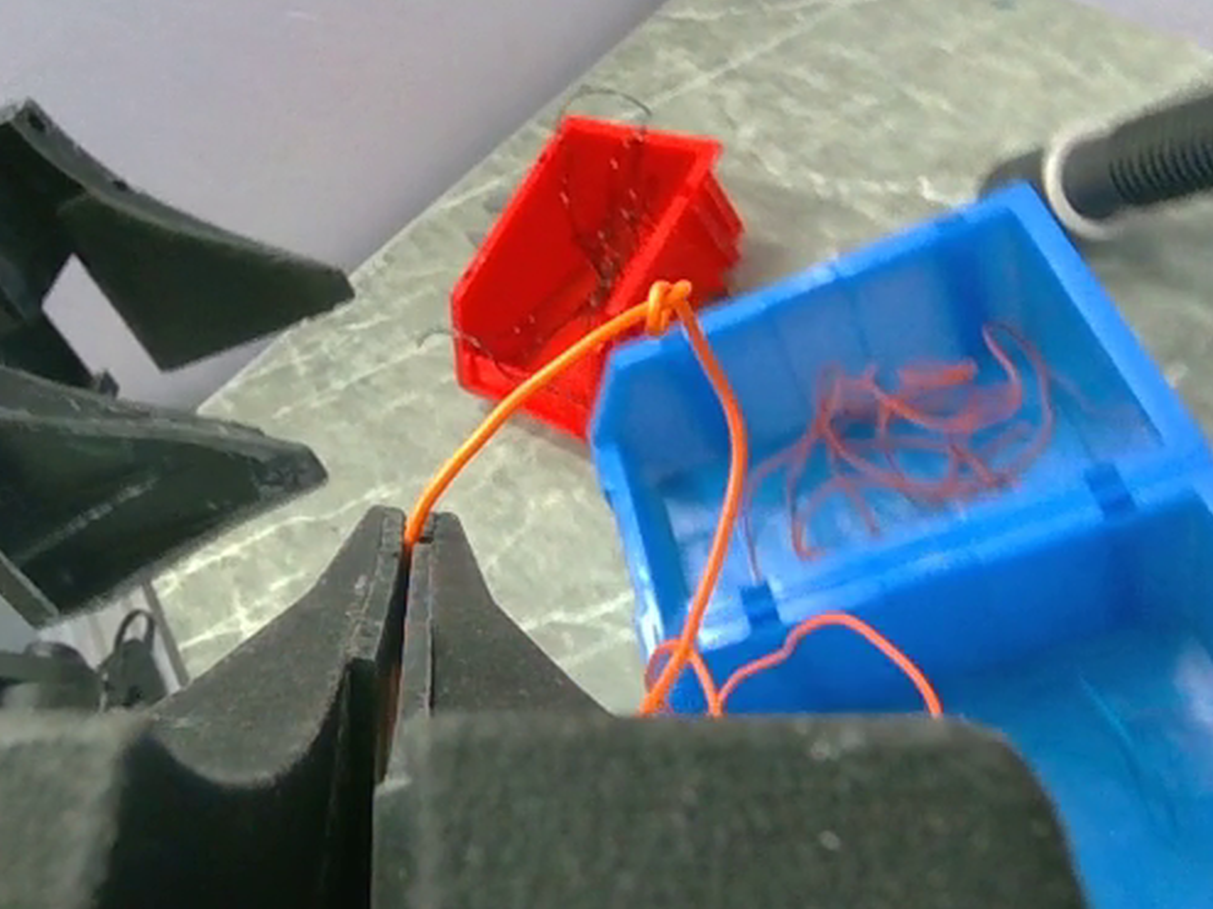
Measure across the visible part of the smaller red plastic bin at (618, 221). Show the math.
Actual size ≈ 16.9 cm
Edge pixels: (451, 295), (712, 174)
Size in the image = sqrt((712 - 451)^2 + (295 - 174)^2) = 288 px
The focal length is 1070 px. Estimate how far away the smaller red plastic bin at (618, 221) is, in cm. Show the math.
Depth = focal length * actual size / size in the image = 1070 * 16.9 / 288 = 62.8 cm
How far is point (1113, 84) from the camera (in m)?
0.607
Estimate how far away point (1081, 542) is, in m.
0.398
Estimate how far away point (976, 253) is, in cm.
48.9
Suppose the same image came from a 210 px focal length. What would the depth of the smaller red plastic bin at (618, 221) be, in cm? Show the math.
Depth = focal length * actual size / size in the image = 210 * 16.9 / 288 = 12.3 cm
